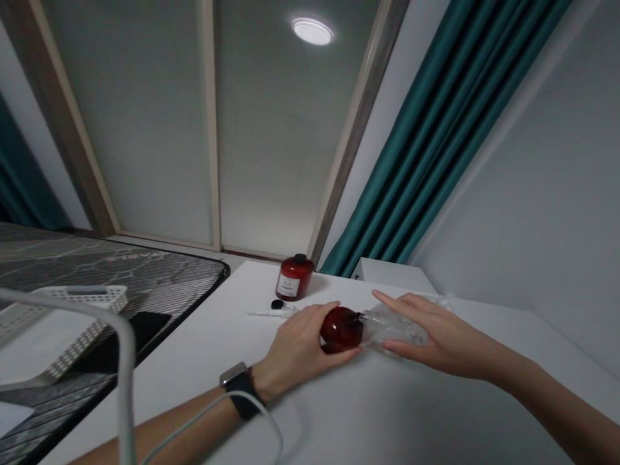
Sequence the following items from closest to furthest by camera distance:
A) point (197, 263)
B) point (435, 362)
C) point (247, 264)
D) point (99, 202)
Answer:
point (435, 362), point (247, 264), point (197, 263), point (99, 202)

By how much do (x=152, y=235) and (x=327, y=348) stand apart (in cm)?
213.2

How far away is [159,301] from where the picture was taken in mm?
671

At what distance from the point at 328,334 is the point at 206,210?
1.634 meters

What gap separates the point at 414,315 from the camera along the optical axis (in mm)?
236

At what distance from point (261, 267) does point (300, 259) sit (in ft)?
0.686

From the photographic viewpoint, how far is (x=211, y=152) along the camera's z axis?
133.8 cm

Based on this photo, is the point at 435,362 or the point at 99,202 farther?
the point at 99,202

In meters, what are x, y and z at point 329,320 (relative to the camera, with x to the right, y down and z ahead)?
(0.029, 0.169, 0.287)

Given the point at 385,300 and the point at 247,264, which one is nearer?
the point at 385,300

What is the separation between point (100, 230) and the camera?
197.3 cm

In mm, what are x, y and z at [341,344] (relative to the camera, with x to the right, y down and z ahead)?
(45, 209, 277)

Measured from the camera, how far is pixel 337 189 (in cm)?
122.3

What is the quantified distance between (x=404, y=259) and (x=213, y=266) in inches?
44.96

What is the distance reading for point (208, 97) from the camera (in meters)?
1.156

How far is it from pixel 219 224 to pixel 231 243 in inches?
10.54

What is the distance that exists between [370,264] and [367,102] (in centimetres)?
113.2

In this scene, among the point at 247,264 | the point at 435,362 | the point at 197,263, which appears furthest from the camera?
the point at 197,263

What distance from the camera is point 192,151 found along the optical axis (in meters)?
1.389

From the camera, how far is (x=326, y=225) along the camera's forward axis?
139.6 centimetres

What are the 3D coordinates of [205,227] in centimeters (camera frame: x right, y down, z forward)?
(-83.5, -4.8, 174.9)

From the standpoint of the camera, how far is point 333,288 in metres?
0.555

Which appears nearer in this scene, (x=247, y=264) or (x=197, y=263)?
(x=247, y=264)
